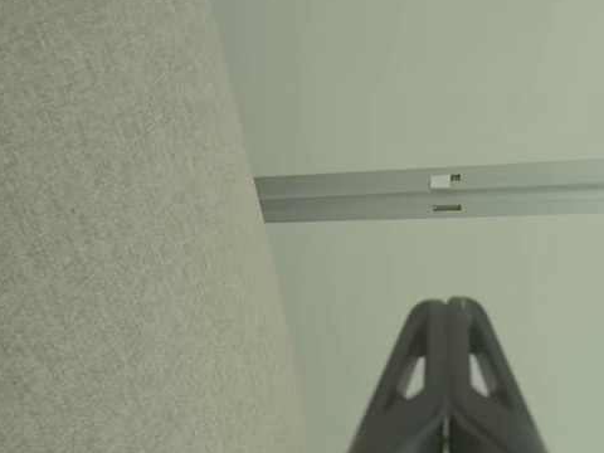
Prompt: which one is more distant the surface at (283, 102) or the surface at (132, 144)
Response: the surface at (283, 102)

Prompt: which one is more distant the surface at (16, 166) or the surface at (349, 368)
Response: the surface at (349, 368)

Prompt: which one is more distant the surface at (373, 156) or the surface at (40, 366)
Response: the surface at (373, 156)

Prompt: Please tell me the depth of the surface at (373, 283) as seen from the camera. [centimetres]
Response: 82.5 centimetres

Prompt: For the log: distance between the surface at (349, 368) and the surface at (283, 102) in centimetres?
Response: 39.2 centimetres

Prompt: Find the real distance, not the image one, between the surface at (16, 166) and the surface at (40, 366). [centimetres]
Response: 6.5 centimetres

